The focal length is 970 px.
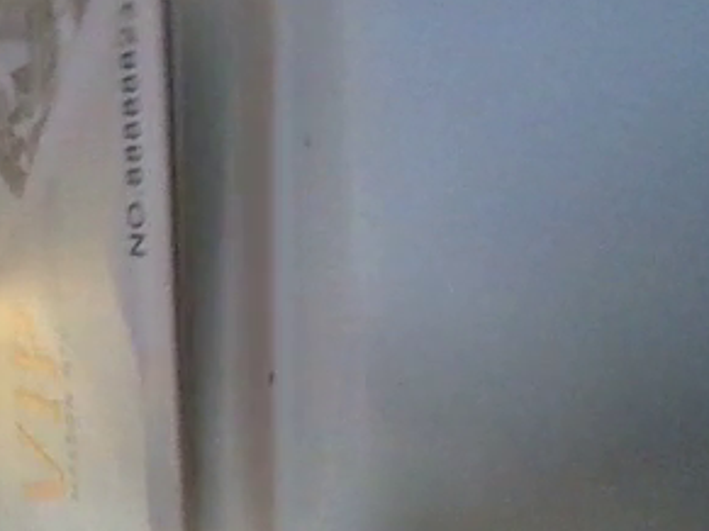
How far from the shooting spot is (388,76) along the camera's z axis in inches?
3.28

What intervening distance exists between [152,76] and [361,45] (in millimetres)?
23

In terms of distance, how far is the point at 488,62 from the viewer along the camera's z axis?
0.08m

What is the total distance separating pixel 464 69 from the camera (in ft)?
0.26

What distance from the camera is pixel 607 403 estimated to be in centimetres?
7.6

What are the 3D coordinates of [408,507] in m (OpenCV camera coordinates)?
(0.005, 0.023, 0.089)

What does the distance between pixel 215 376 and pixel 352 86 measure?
35 millimetres

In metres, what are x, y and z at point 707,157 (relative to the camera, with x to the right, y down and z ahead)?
(0.024, -0.007, 0.069)

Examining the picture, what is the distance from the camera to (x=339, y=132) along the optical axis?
8.7 cm

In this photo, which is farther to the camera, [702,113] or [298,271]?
[298,271]

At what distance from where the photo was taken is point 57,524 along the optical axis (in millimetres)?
119

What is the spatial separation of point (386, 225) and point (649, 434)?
28mm

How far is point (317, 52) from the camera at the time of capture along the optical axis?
8.8 centimetres

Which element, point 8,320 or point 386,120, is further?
point 8,320

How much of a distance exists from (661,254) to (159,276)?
5.0 cm

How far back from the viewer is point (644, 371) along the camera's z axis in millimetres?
74

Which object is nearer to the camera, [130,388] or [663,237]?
[663,237]

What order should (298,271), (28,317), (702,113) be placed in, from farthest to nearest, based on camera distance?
1. (28,317)
2. (298,271)
3. (702,113)

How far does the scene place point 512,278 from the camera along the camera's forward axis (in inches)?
3.10

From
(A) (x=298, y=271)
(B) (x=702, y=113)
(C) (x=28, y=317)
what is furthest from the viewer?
(C) (x=28, y=317)

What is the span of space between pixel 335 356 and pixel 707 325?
0.03m

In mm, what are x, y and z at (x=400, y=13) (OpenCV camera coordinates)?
(4, -21, 82)

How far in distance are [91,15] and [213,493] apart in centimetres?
5.2
